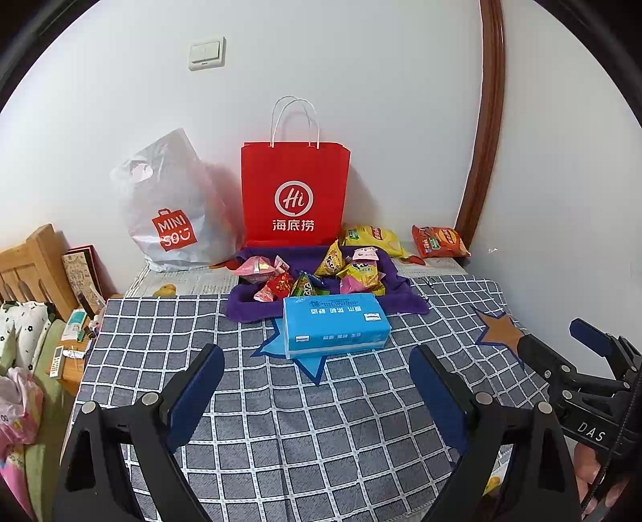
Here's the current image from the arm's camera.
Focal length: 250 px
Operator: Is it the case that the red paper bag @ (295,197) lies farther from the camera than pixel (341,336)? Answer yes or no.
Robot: Yes
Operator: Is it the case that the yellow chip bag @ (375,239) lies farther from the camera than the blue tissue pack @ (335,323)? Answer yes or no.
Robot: Yes
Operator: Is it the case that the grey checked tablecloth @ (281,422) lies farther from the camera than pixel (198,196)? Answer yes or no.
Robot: No
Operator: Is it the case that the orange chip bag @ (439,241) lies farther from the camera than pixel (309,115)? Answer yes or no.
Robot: Yes
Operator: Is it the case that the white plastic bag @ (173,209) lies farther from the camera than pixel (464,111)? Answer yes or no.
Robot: No
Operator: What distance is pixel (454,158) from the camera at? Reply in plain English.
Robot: Pixel (454,158) is at a depth of 0.619 m.
